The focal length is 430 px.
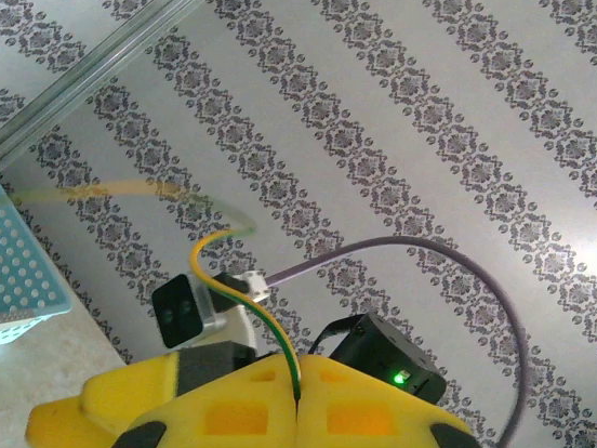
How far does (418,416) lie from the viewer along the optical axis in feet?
0.22

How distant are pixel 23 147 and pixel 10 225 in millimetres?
309

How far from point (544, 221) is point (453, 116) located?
0.710 ft

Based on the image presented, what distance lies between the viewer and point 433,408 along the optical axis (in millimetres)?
69

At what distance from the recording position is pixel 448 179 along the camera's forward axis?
677 millimetres

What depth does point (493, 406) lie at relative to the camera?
0.67 metres

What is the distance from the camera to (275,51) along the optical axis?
0.70 metres

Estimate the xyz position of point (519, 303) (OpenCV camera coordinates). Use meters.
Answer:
(0.346, 0.124, 0.666)

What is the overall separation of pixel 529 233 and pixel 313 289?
351mm

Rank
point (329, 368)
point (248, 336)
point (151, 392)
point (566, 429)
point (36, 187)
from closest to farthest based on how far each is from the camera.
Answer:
point (329, 368)
point (151, 392)
point (248, 336)
point (566, 429)
point (36, 187)

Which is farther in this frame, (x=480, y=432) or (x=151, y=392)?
(x=480, y=432)

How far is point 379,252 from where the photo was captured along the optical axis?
0.69 meters

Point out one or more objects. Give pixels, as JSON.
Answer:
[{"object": "yellow cable", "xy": [289, 348]}]

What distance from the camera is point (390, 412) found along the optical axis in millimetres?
70

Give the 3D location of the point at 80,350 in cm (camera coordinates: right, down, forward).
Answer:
(-29.3, 16.9, 56.5)

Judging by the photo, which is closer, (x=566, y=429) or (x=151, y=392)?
(x=151, y=392)

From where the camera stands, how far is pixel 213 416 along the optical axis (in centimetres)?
7.2

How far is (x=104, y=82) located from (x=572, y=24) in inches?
30.20
